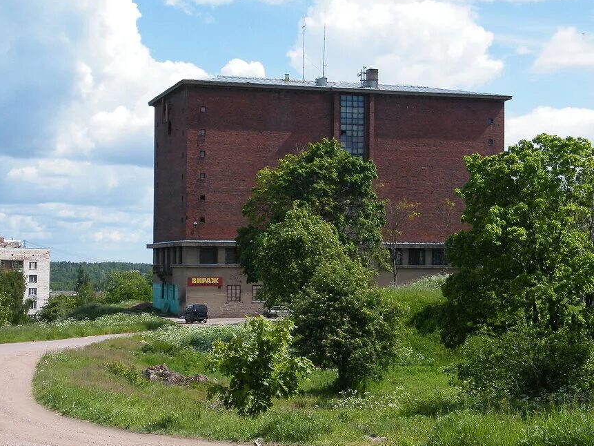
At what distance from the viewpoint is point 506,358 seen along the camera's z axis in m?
22.7

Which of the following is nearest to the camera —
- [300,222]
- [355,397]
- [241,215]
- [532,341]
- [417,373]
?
[532,341]

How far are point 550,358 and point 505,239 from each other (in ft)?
15.8

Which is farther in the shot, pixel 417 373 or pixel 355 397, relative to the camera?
pixel 417 373

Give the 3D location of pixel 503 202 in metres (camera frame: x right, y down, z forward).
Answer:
(6.56, -0.64, 27.06)

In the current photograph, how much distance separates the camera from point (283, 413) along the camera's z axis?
16.0m

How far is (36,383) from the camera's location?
25.3 meters

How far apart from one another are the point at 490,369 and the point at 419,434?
8397mm

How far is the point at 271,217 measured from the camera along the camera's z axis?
194ft

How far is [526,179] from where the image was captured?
26522 mm

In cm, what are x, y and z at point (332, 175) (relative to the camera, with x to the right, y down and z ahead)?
(250, -329, 5967)

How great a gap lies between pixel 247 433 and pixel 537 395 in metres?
9.80

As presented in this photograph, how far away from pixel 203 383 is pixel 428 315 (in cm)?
926

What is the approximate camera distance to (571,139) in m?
27.0

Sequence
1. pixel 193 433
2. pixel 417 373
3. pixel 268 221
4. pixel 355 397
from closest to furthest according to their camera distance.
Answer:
pixel 193 433 → pixel 355 397 → pixel 417 373 → pixel 268 221

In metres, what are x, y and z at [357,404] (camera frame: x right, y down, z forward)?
(1.84, 5.48, 26.05)

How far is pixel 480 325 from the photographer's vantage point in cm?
2680

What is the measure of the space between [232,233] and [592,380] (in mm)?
56750

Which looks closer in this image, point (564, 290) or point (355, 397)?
point (564, 290)

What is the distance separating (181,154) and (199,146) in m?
2.52

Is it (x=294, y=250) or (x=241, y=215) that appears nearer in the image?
(x=294, y=250)

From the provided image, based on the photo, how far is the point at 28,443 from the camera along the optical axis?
15254mm

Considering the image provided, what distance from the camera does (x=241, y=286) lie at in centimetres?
7615
